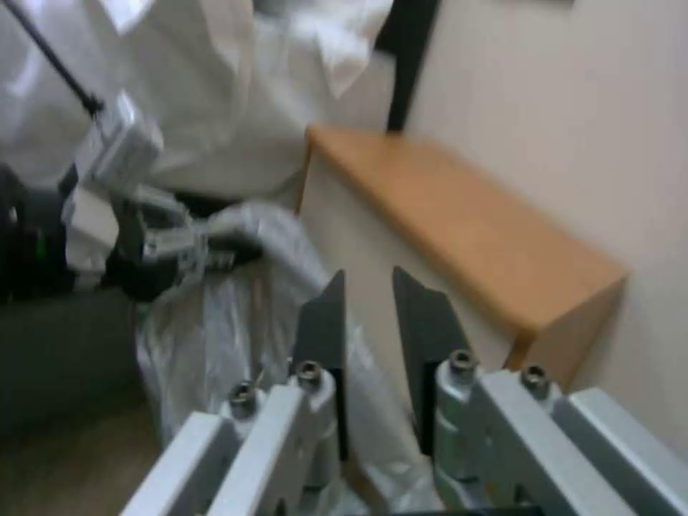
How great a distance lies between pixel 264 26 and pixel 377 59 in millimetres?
250

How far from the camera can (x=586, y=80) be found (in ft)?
1.77

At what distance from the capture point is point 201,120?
18.12 inches

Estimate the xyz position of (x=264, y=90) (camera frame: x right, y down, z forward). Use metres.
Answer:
(-0.130, -0.201, 0.555)

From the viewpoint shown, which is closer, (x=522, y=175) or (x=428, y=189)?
(x=428, y=189)

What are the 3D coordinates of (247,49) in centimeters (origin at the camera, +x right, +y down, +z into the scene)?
(-12.6, -20.3, 44.9)

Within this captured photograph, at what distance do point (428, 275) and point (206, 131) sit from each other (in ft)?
1.07

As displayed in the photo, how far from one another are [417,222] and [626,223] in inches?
14.04

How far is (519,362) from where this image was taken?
328 millimetres

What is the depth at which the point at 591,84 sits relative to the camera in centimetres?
53.6

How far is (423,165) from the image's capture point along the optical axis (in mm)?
584

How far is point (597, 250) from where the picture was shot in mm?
544

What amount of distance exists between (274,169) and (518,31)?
1.534ft

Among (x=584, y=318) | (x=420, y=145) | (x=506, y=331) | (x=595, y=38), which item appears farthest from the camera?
(x=420, y=145)

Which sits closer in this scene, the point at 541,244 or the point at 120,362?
the point at 541,244

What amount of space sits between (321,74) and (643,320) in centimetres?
58.4

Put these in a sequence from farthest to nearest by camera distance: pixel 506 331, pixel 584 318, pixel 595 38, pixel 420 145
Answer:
pixel 420 145 > pixel 595 38 > pixel 584 318 > pixel 506 331

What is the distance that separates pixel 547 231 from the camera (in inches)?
21.33

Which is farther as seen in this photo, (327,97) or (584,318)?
(327,97)

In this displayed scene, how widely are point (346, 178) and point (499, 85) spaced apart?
37.2cm

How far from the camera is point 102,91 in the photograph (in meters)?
0.41

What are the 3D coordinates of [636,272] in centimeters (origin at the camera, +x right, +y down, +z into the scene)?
(43.0, 1.7, 50.9)

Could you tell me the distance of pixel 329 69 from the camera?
61.1 centimetres
